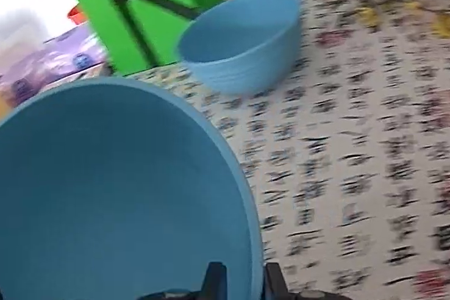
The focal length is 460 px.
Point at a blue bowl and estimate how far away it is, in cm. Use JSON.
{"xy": [228, 60], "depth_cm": 42.5}
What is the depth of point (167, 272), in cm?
18.9
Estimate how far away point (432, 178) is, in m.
0.332
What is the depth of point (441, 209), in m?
0.311
